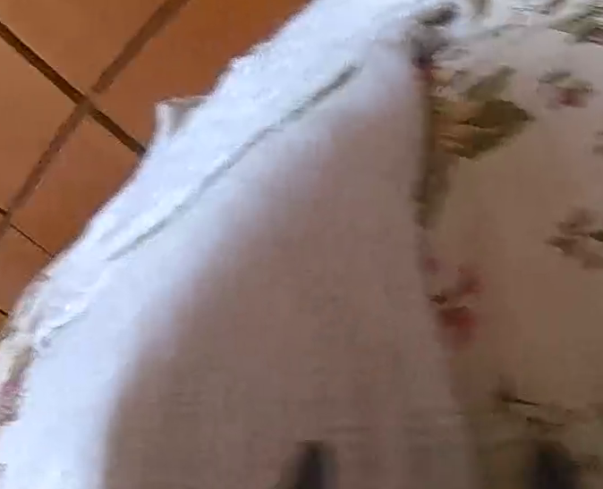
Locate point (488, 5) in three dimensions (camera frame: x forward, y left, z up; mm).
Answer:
(303, -106, 152)

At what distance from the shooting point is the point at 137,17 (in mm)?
699

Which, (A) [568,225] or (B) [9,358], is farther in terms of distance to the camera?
(B) [9,358]

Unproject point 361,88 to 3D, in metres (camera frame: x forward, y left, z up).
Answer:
(0.285, -0.030, 0.084)

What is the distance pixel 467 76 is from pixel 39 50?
740mm

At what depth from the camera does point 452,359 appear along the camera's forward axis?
156 mm

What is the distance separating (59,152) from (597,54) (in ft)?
2.967

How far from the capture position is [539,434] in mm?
121

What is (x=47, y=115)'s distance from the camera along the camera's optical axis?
848mm

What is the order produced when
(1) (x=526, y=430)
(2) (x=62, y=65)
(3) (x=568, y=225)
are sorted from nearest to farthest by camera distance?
1. (1) (x=526, y=430)
2. (3) (x=568, y=225)
3. (2) (x=62, y=65)

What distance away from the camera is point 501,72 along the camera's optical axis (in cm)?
24.0

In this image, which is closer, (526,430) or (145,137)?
(526,430)

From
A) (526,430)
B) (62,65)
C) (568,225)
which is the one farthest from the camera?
(62,65)

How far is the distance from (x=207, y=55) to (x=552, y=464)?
734mm

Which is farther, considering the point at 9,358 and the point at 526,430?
the point at 9,358

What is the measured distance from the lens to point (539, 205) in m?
0.170

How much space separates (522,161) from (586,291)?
0.068 meters

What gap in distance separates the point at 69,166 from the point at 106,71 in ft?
0.746

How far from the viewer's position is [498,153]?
0.203m

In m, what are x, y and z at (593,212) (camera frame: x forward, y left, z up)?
(0.151, -0.089, 0.012)

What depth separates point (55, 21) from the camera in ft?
2.352

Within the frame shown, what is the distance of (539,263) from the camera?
0.156m

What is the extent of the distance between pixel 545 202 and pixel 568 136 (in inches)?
1.25
